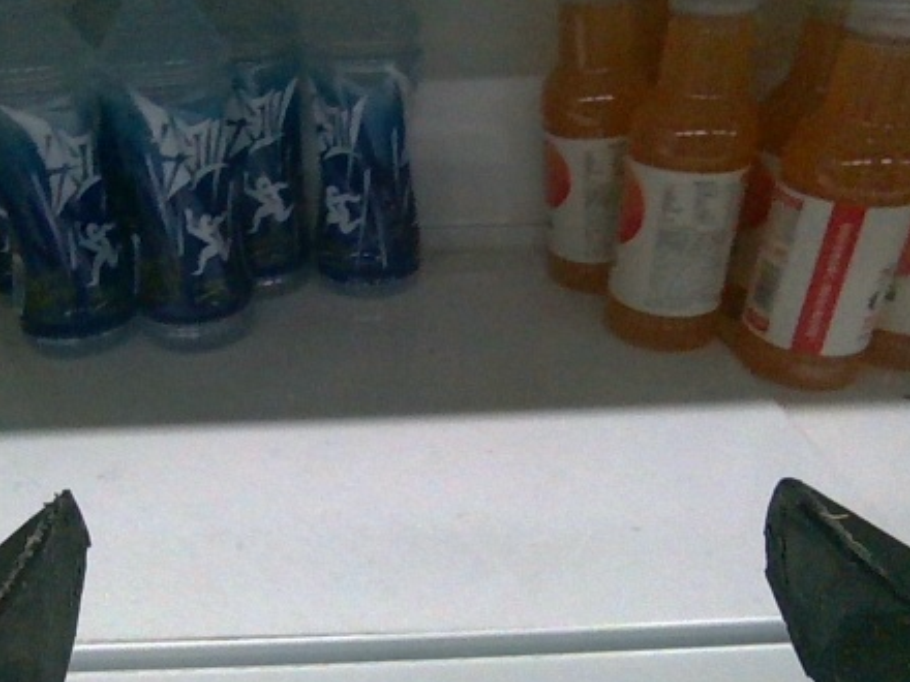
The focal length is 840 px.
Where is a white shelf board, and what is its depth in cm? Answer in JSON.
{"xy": [431, 509], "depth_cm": 36.4}
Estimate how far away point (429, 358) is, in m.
0.47
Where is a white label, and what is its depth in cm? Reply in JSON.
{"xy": [679, 215], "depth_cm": 43.3}
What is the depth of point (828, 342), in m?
0.43
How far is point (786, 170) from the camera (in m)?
0.41
